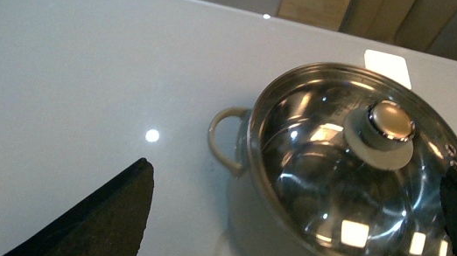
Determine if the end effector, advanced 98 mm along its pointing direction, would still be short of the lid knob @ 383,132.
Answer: yes
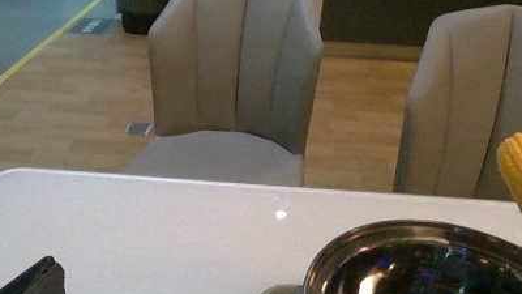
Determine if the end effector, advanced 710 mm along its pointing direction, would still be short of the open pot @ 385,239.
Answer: no
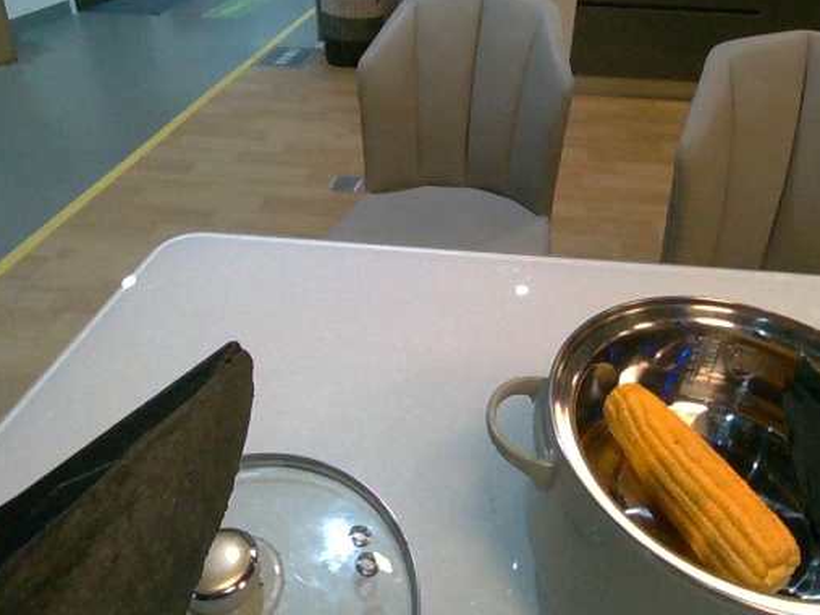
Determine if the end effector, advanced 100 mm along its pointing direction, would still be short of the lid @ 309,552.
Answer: yes
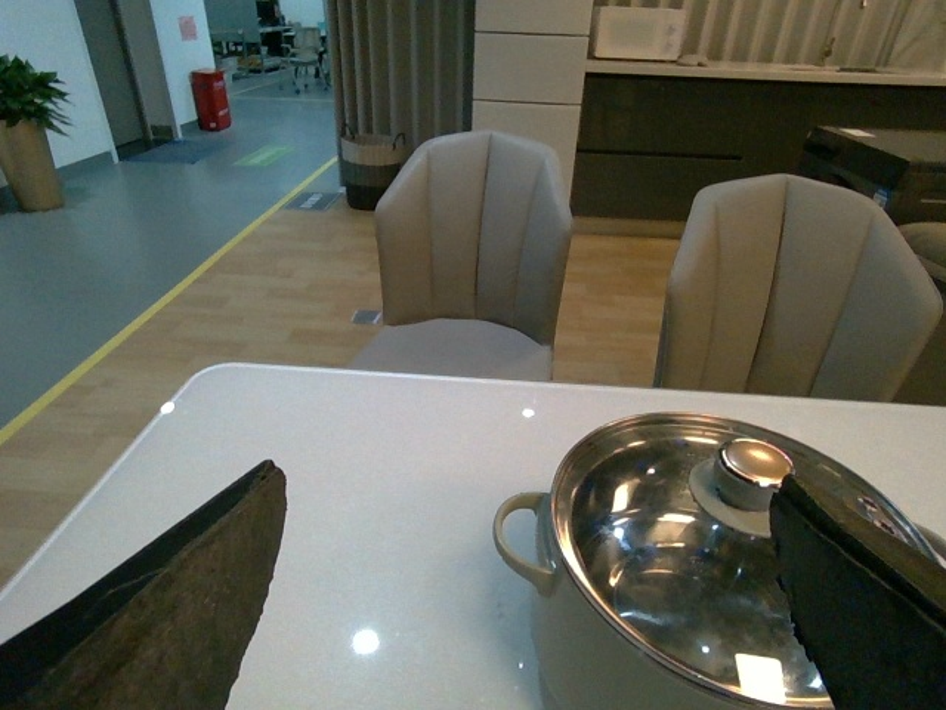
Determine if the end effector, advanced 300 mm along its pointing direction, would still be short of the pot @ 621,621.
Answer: no
